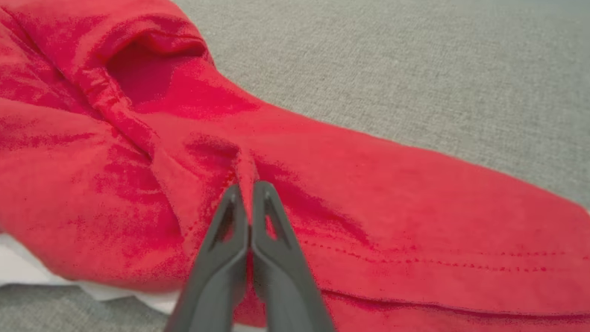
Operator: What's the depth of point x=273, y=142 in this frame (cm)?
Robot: 14.5 cm
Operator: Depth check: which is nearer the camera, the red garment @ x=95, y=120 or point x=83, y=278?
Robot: point x=83, y=278
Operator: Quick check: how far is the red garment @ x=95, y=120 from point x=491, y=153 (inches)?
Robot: 6.4 in
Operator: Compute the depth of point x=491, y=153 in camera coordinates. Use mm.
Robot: 165 mm
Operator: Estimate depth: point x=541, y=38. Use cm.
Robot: 23.4 cm
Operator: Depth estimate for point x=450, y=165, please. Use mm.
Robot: 147 mm
